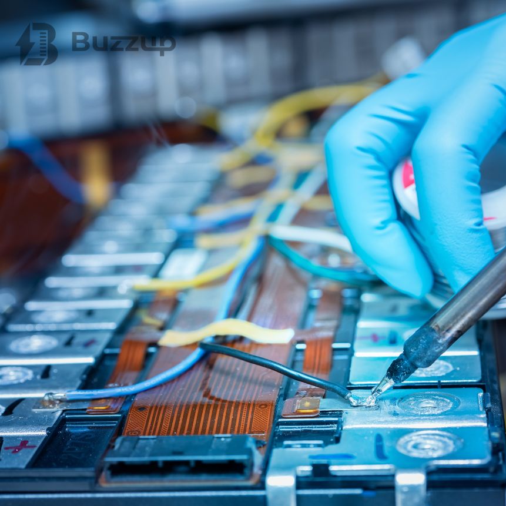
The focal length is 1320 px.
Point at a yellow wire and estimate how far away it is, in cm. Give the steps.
Position in the image: (286, 113)
Edge pixels: (220, 160), (374, 85)
Span in pixels = √((374 − 220)² + (160 − 85)²) = 171 px
Real span ≈ 8.8 cm
Distance from the camera = focal length × real span / span in pixels = 1320 × 8.8 / 171 = 67.9 cm
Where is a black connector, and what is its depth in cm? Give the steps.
Position in the image: (180, 458)
Edge pixels: (104, 462), (254, 455)
Span in pixels = √((254 − 104)² + (462 − 455)²) = 150 px
Real span ≈ 3.9 cm
Distance from the camera = focal length × real span / span in pixels = 1320 × 3.9 / 150 = 34.3 cm
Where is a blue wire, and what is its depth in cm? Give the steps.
Position in the image: (190, 357)
Edge pixels: (67, 399), (264, 242)
Span in pixels = √((264 − 67)² + (399 − 242)²) = 252 px
Real span ≈ 7.4 cm
Distance from the camera = focal length × real span / span in pixels = 1320 × 7.4 / 252 = 38.8 cm
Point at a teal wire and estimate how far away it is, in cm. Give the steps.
Position in the image: (321, 268)
Edge pixels: (270, 244), (378, 282)
Span in pixels = √((378 − 270)² + (282 − 244)²) = 114 px
Real span ≈ 3.9 cm
Distance from the camera = focal length × real span / span in pixels = 1320 × 3.9 / 114 = 45.2 cm
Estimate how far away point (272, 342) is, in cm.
40.4
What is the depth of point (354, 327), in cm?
41.2
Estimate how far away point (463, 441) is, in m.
0.343
